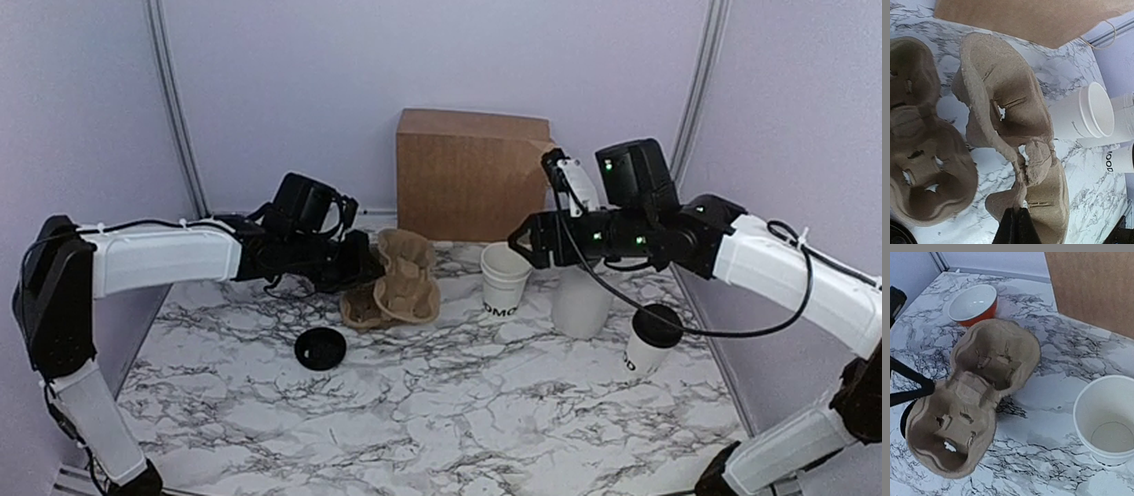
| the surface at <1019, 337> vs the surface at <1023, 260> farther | surface at <1023, 260> |
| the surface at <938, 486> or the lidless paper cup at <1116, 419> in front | lidless paper cup at <1116, 419> |
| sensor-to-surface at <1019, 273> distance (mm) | 642 |
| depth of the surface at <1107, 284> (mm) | 348 |
